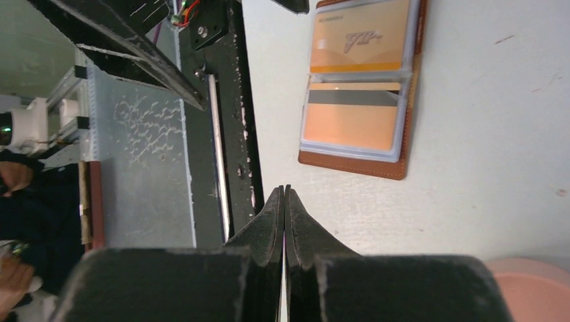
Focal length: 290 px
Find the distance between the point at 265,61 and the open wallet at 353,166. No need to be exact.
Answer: About 0.16 meters apart.
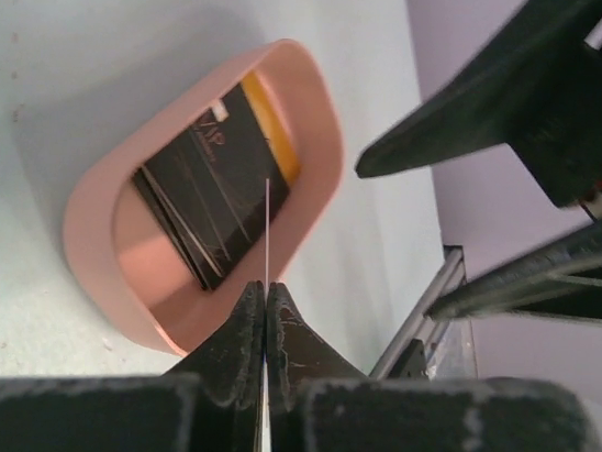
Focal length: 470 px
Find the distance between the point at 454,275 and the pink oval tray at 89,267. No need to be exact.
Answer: About 0.57 meters apart.
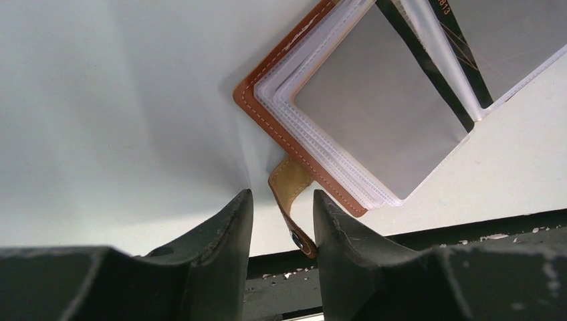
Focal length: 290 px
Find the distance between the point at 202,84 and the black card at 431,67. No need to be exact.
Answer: About 0.10 meters apart.
